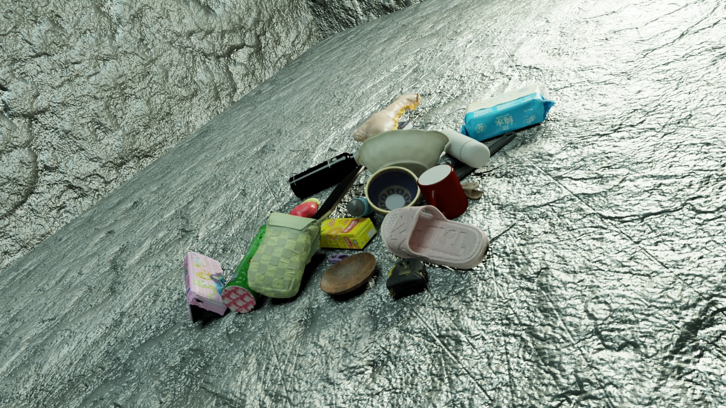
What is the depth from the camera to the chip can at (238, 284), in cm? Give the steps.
Opposite edges: (266, 226), (222, 300)
True size parallel to the image plane ≈ 18.5 cm
Size in pixels = √((266 - 222)² + (300 - 226)²) = 86 px
Focal length ≈ 520 px
Distance = focal length × true size / size in pixels = 520 × 18.5 / 86 = 111.9 cm
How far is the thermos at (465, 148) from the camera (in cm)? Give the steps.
Opposite edges: (441, 132), (490, 155)
True size parallel to the image plane ≈ 11.7 cm
Size in pixels = √((490 - 441)² + (155 - 132)²) = 54 px
Distance = focal length × true size / size in pixels = 520 × 11.7 / 54 = 112.7 cm
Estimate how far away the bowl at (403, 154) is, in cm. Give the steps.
Opposite edges: (360, 147), (443, 153)
True size parallel to the image plane ≈ 18.2 cm
Size in pixels = √((443 - 360)² + (153 - 147)²) = 83 px
Distance = focal length × true size / size in pixels = 520 × 18.2 / 83 = 114.0 cm
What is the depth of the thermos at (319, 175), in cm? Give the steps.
Opposite edges: (292, 190), (355, 160)
True size parallel to the image plane ≈ 18.7 cm
Size in pixels = √((355 - 292)² + (190 - 160)²) = 70 px
Distance = focal length × true size / size in pixels = 520 × 18.7 / 70 = 138.9 cm
